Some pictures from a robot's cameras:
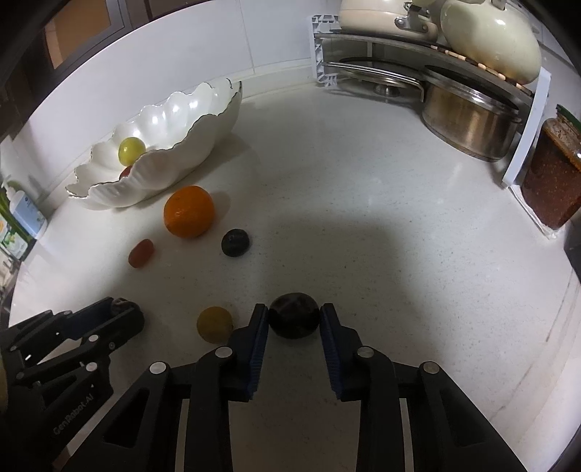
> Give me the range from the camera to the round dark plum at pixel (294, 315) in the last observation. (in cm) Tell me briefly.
That's 11.2 centimeters.
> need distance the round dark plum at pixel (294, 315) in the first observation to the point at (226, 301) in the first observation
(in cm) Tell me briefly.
Estimated: 5.7 centimeters.
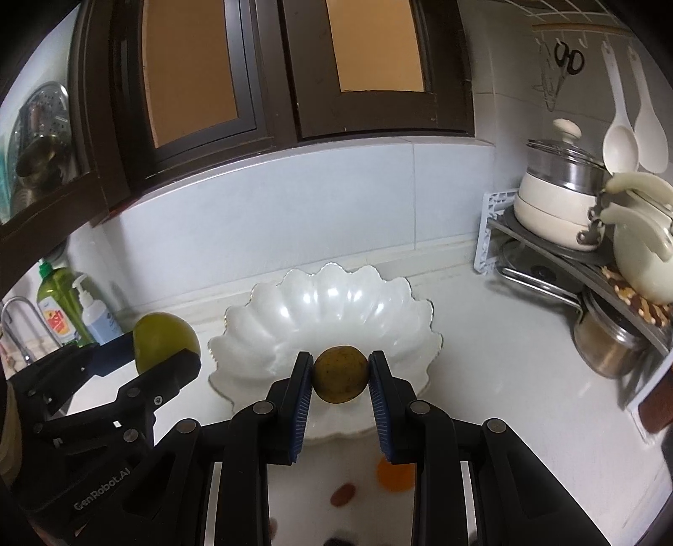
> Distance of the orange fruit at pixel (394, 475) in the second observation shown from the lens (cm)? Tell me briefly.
That's 19.0 centimeters.
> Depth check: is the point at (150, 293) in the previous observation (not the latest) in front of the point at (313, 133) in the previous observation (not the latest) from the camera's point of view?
yes
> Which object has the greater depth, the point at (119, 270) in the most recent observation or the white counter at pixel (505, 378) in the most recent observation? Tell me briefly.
Farther: the point at (119, 270) in the most recent observation
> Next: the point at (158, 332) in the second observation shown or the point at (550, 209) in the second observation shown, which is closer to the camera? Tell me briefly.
The point at (158, 332) in the second observation shown is nearer.
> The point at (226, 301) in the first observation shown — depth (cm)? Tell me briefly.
14.6 centimeters from the camera.
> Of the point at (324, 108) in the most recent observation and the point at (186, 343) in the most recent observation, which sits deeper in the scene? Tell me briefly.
The point at (324, 108) in the most recent observation, it's more distant.
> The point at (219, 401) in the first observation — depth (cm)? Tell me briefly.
It's roughly 5.3 centimeters from the lens.
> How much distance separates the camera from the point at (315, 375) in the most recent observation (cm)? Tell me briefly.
I'd say 10.9 centimeters.
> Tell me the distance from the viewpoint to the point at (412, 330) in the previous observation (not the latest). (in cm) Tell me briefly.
I'd estimate 12.0 centimeters.
